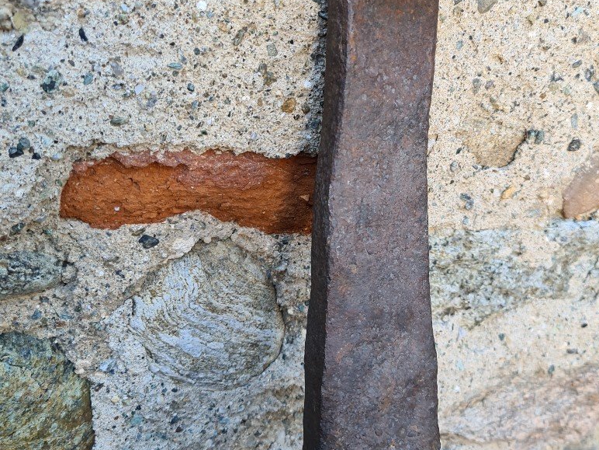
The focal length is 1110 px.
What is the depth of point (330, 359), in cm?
53.4
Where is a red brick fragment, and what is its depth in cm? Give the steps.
Pixel: (192, 190)
Edge pixels: (64, 188), (312, 190)
Span in pixels = sqrt((312 - 64)^2 + (190 - 188)^2) = 248 px
Real span: about 12.7 cm
Depth = focal length * real span / span in pixels = 1110 * 12.7 / 248 = 56.8 cm
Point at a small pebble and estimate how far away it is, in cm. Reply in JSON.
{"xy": [597, 185], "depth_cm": 67.5}
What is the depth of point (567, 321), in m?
0.705
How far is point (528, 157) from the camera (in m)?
0.649
